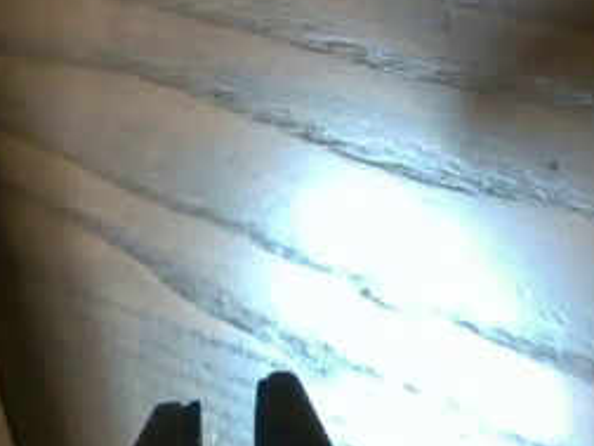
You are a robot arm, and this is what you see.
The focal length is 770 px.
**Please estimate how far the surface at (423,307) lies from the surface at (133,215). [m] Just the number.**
0.062

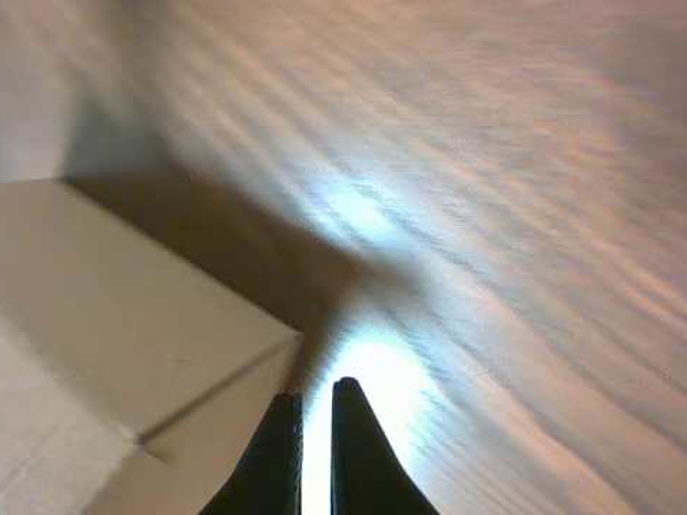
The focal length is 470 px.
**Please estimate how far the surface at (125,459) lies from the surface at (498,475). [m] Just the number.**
0.146

